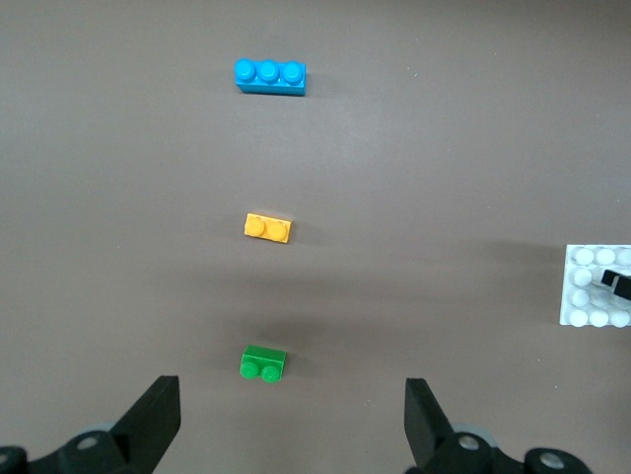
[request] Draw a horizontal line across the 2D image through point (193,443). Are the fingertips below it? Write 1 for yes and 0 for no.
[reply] 0.
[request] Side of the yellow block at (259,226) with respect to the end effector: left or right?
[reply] Going by the photo, left.
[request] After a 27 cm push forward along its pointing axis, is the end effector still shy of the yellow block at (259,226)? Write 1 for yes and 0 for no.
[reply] 1
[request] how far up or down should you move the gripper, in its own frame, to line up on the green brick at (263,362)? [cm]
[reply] You'd move 15 cm down.
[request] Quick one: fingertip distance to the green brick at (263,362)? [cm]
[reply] Around 43 cm to the green brick at (263,362).
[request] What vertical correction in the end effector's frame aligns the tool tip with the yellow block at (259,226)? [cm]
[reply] The gripper should go 5 cm up.
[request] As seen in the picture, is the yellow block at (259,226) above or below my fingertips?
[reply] In the picture, the yellow block at (259,226) is above the fingertips.
